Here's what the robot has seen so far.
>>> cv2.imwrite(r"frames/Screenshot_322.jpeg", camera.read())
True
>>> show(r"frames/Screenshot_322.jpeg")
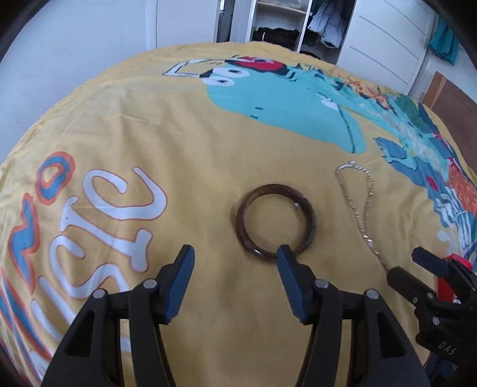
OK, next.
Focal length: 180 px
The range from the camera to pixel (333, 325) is 1.9 inches.
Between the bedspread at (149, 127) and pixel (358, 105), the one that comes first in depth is the bedspread at (149, 127).
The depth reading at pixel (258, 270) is 5.6 inches.
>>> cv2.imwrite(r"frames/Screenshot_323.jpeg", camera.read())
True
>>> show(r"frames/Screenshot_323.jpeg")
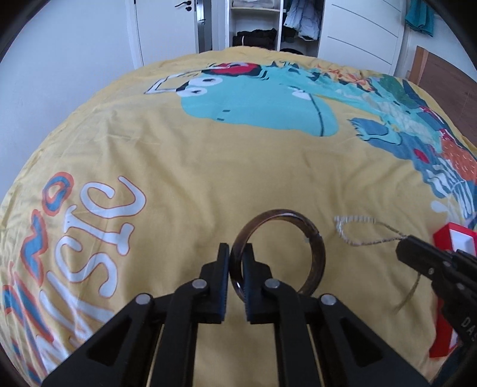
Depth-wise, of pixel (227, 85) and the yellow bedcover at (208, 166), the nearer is the yellow bedcover at (208, 166).
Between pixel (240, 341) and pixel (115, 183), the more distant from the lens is pixel (115, 183).
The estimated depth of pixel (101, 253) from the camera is 5.6 inches.
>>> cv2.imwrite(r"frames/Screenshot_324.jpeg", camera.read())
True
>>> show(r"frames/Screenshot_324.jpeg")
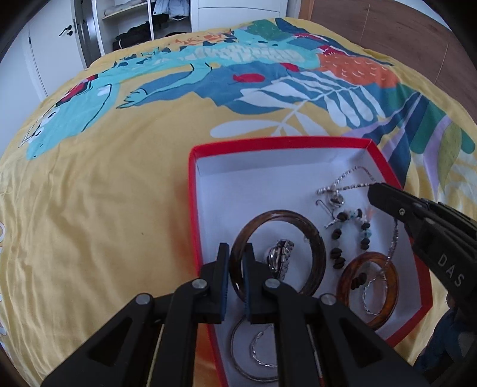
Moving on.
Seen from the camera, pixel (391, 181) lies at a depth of 5.7 inches.
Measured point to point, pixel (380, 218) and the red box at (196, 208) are 7.4 inches apart.
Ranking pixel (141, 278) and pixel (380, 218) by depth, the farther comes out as pixel (380, 218).
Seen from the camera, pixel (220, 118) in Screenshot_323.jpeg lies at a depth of 10.9 inches.
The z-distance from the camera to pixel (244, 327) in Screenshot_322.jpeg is 4.4 inches.
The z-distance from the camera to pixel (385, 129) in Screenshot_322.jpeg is 13.0 inches.
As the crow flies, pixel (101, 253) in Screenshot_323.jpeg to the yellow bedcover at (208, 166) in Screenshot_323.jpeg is 6.2 inches.
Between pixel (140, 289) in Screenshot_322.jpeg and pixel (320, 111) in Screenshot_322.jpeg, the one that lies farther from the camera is pixel (320, 111) in Screenshot_322.jpeg.
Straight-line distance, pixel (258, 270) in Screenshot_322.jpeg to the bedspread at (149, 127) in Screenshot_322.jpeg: 8.4 inches.
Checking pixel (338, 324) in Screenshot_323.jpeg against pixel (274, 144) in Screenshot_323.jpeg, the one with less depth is pixel (338, 324) in Screenshot_323.jpeg.
